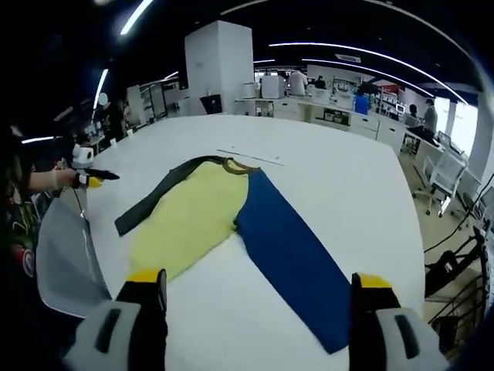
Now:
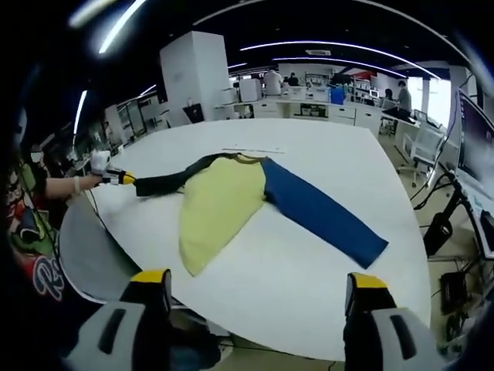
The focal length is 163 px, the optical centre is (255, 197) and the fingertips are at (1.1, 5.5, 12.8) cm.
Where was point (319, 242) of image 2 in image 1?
[278, 303]
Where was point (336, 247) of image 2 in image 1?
[298, 316]
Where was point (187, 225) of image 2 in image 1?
[143, 245]
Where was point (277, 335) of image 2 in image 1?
out of view
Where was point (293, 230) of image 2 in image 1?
[252, 279]
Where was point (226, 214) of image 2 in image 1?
[185, 240]
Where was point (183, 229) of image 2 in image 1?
[136, 250]
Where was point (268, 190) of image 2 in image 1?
[241, 218]
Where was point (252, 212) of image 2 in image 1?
[212, 244]
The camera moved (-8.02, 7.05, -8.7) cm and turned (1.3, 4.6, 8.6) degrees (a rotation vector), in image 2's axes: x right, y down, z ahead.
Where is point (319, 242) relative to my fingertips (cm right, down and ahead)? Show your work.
In image 1: (278, 303)
Lens distortion: too large to triangulate
Estimated depth ≈ 28.4 cm
Right of the camera ≈ 12.0 cm
Down from the camera ≈ 8.5 cm
From the fingertips = (right, down, depth) − fingertips = (12.0, 8.5, 28.4) − (1.1, 5.5, 12.8) = (10.9, 3.0, 15.6) cm
Between the fingers? no
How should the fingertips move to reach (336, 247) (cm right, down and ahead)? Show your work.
In image 1: (298, 316)
Lens distortion: too large to triangulate
Estimated depth ≈ 26.7 cm
Right of the camera ≈ 15.1 cm
Down from the camera ≈ 9.4 cm
From the fingertips = (right, down, depth) − fingertips = (15.1, 9.4, 26.7) − (1.1, 5.5, 12.8) = (14.0, 3.9, 13.9) cm
Between the fingers? no
